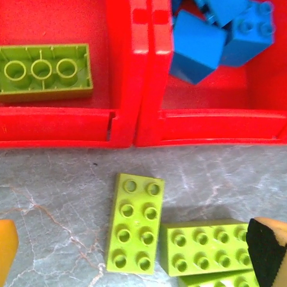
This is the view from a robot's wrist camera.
tool tip to the red tray at column 28, row 128:
0.081 m
